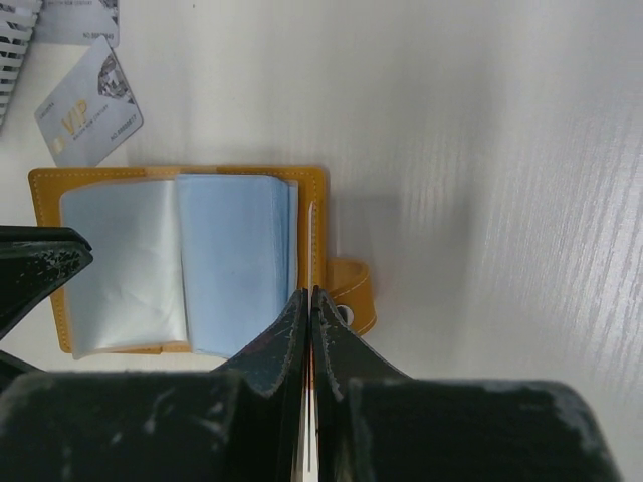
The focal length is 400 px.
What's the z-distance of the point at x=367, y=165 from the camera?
It's 161 mm away.
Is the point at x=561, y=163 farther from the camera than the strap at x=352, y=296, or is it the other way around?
Probably the strap at x=352, y=296.
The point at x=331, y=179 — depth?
The point at x=331, y=179 sits about 170 mm away.
